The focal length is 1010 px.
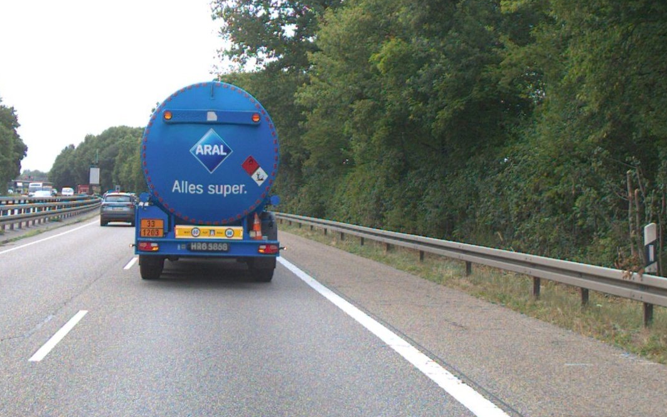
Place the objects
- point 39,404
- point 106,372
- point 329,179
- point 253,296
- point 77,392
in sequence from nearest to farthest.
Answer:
point 39,404 → point 77,392 → point 106,372 → point 253,296 → point 329,179

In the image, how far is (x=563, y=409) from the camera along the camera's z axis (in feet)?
24.9

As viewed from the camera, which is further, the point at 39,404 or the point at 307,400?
the point at 307,400

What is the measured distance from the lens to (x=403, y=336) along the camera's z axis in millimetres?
11554

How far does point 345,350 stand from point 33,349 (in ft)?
10.3

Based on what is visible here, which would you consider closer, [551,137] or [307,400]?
[307,400]

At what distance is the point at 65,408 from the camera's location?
23.1 ft

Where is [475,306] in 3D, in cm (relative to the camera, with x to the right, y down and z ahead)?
(211, 139, 1540)

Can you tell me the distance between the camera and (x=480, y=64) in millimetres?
28063

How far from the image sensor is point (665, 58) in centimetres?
1754

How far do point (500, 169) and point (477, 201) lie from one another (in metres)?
1.93

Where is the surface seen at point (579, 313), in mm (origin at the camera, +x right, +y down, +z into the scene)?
(3246, 1321, 13858)

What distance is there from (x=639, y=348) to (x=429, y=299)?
5.72 metres

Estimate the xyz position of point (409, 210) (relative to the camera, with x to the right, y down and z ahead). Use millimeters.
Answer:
(2733, 76, 37155)

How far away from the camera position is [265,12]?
180 feet

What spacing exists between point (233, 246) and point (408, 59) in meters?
16.1

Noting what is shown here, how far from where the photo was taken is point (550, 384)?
340 inches

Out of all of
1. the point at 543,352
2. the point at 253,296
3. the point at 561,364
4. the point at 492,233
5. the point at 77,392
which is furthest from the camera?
the point at 492,233

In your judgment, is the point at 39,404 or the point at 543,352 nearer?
the point at 39,404

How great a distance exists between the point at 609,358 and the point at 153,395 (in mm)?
4758

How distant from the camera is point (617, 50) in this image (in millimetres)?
18264

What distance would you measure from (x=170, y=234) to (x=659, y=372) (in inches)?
362

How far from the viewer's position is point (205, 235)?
16.3m
